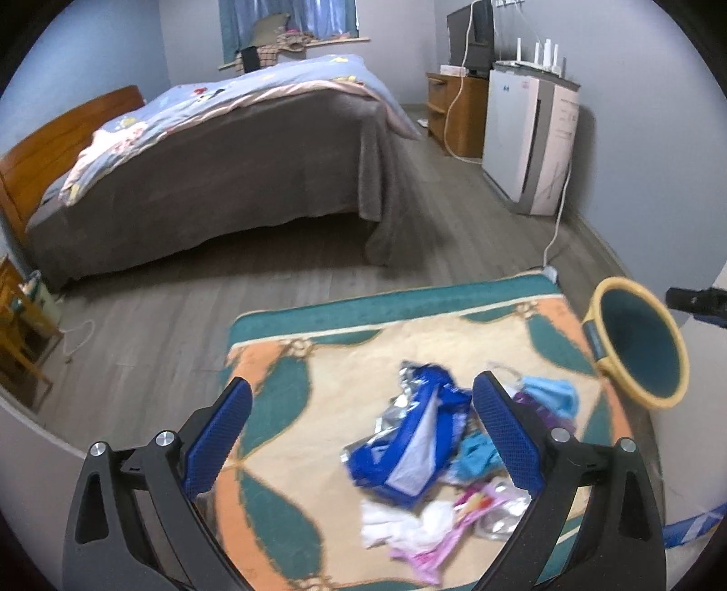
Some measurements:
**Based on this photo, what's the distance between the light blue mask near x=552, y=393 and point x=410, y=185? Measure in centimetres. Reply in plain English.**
It's about 108.7 cm.

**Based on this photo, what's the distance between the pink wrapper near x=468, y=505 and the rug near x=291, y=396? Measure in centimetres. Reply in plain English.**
It's about 23.0 cm.

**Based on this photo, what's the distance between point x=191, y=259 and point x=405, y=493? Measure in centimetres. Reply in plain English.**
It's about 102.0 cm.

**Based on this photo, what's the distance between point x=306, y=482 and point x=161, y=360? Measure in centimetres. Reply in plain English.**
It's about 62.4 cm.

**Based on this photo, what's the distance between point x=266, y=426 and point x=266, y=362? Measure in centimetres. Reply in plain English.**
It's about 8.3 cm.

